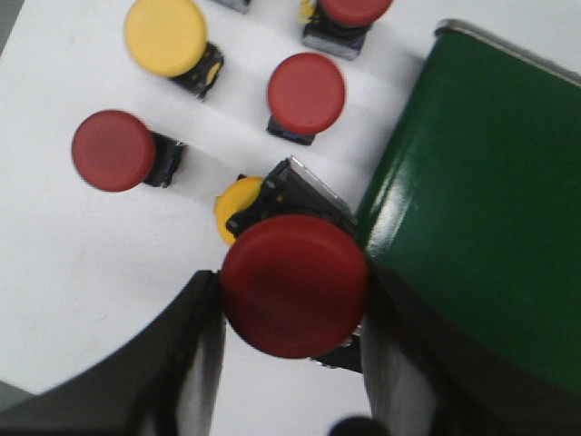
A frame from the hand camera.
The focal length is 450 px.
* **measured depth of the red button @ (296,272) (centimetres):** 10.8
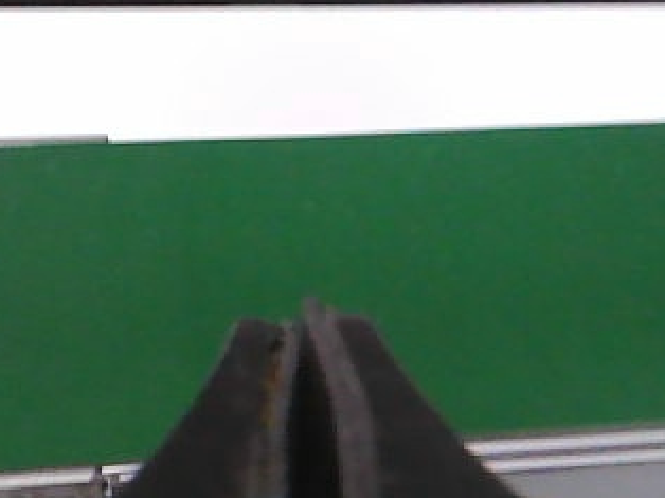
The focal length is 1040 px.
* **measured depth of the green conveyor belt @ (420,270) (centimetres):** 40.1
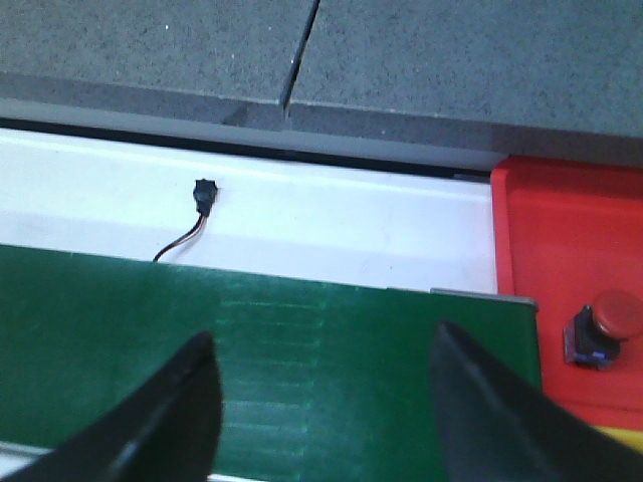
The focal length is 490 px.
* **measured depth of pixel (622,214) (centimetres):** 46.8
